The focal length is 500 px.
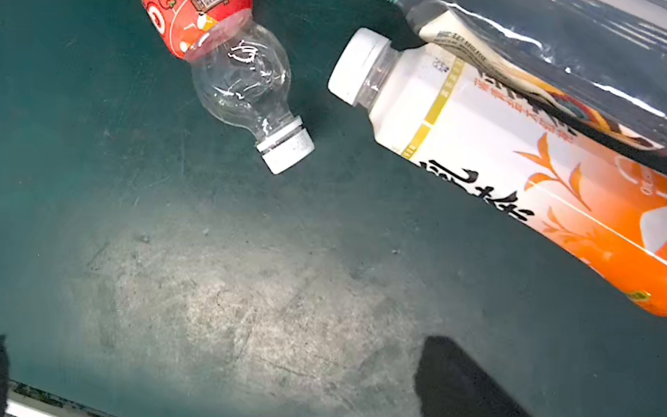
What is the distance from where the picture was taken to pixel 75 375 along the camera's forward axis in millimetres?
373

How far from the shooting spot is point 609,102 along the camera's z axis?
0.885 ft

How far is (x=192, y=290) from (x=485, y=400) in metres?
0.29

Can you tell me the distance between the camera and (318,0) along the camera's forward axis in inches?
12.61

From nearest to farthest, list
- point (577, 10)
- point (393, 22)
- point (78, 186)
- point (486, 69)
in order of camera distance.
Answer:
point (577, 10) < point (486, 69) < point (393, 22) < point (78, 186)

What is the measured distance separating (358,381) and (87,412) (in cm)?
20.7

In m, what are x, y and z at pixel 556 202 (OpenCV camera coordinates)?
(0.100, -0.006, 0.277)

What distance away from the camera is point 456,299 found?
344mm

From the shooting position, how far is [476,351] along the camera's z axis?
348 mm

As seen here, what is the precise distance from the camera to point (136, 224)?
1.152ft

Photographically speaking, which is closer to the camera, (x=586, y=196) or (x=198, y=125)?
(x=586, y=196)

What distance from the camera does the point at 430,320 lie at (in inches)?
13.67

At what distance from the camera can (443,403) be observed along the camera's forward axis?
10.2 centimetres

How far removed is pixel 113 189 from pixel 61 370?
0.449 ft

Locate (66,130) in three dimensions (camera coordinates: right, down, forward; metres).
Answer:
(-0.198, -0.051, 0.343)

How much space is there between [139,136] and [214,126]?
5.7cm

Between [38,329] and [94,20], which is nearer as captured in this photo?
[94,20]
